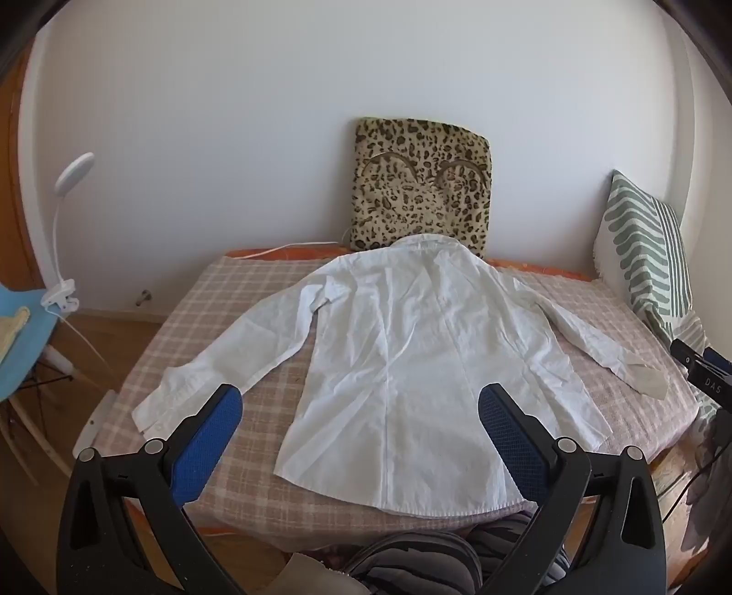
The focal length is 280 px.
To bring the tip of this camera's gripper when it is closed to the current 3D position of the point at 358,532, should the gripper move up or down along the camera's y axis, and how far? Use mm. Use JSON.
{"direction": "down", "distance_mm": 180}

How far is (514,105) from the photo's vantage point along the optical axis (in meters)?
0.52

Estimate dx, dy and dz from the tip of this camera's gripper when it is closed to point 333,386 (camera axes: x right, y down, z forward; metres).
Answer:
(-0.033, 0.066, 0.203)

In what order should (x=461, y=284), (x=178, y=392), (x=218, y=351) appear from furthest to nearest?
1. (x=461, y=284)
2. (x=218, y=351)
3. (x=178, y=392)

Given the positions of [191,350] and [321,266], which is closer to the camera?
[191,350]

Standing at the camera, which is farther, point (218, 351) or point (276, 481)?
point (218, 351)

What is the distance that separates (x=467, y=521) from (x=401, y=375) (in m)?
0.20

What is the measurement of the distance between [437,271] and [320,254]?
0.960 ft

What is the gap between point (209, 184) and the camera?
67.4cm

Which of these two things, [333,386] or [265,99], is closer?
[333,386]

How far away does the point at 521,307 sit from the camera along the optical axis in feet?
1.61

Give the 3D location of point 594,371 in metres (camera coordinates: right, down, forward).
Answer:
(0.411, 0.119, 0.355)

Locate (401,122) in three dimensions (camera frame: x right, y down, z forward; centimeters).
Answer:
(9.9, -43.6, 57.2)

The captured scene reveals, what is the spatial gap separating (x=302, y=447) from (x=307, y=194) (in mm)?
623

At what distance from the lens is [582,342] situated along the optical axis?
0.40 meters

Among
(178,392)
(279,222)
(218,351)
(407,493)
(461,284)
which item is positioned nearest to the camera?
(407,493)

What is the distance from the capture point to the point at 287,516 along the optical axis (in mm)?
207

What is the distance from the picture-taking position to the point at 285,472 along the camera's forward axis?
0.24 metres

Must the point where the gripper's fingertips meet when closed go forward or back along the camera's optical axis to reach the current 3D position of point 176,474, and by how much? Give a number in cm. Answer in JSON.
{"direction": "back", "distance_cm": 7.6}

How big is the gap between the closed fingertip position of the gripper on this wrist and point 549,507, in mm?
101

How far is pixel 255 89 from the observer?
1.763ft

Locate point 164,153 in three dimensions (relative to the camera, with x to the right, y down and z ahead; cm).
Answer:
(-59.6, -45.6, 60.7)

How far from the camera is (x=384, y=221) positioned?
0.67 m

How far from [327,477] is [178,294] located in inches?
35.87

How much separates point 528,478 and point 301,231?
76.4 cm

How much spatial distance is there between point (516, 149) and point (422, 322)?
1.868ft

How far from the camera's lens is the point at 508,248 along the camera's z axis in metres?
0.75
